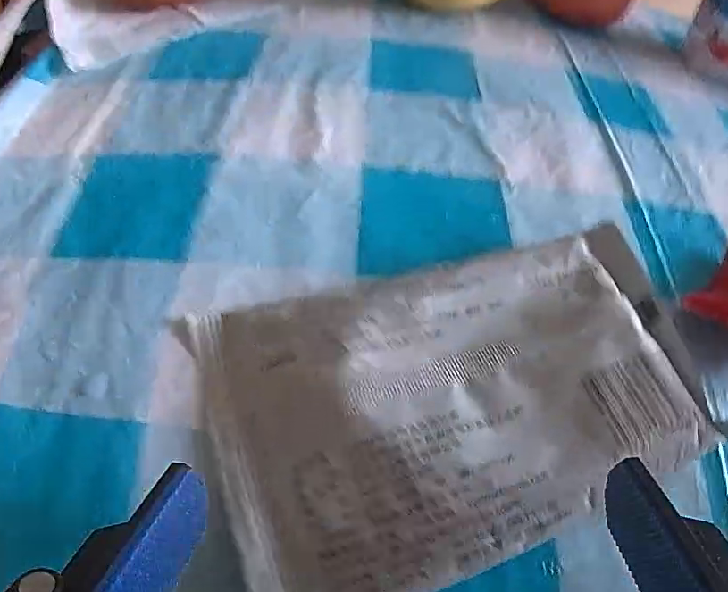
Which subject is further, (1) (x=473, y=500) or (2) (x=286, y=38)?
(2) (x=286, y=38)

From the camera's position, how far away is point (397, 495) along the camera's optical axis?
0.12 metres

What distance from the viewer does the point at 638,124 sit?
259 millimetres

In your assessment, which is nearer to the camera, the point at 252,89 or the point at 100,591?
the point at 100,591

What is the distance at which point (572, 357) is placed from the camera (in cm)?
14.5

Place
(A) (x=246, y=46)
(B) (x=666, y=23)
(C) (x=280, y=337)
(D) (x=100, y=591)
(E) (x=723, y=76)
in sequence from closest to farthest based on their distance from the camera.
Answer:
(D) (x=100, y=591)
(C) (x=280, y=337)
(A) (x=246, y=46)
(E) (x=723, y=76)
(B) (x=666, y=23)

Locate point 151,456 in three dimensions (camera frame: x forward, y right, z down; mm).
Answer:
(136, -58, 42)

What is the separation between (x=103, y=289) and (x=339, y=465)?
99mm

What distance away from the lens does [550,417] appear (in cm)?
13.4

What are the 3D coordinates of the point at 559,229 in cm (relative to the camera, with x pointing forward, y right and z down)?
(20.2, 7.5, -2.6)

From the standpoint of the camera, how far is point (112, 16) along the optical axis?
284mm

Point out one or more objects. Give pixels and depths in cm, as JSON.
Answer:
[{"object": "flat silver foil wrapper", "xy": [434, 418], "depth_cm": 13.4}]

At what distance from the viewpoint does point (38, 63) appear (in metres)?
0.24

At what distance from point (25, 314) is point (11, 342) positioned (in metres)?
0.01

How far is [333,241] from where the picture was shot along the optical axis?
0.19m

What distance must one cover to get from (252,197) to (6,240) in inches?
3.86

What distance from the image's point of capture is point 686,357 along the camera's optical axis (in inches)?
5.83

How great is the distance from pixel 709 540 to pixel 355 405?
0.292 ft
